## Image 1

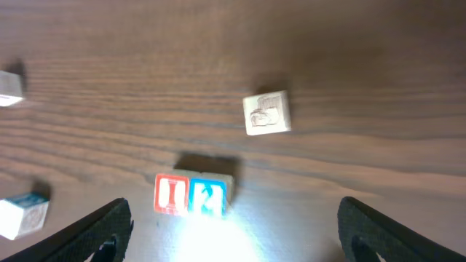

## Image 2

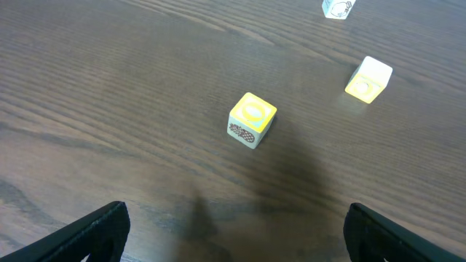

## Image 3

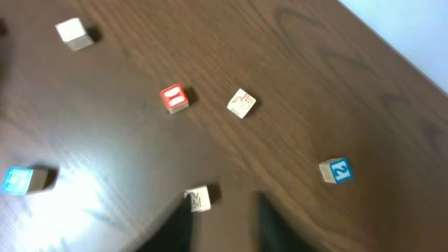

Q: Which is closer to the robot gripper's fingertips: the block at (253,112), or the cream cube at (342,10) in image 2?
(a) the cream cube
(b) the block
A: (b)
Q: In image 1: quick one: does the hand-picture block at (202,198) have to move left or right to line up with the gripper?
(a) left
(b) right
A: (b)
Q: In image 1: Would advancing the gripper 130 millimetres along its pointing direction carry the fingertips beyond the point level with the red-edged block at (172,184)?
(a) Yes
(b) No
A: (a)
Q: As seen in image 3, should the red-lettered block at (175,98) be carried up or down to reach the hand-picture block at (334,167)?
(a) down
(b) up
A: (a)
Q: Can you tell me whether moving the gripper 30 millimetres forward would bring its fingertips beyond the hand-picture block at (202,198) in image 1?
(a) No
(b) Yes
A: (a)
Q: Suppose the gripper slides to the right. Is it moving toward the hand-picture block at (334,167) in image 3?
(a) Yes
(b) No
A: (a)
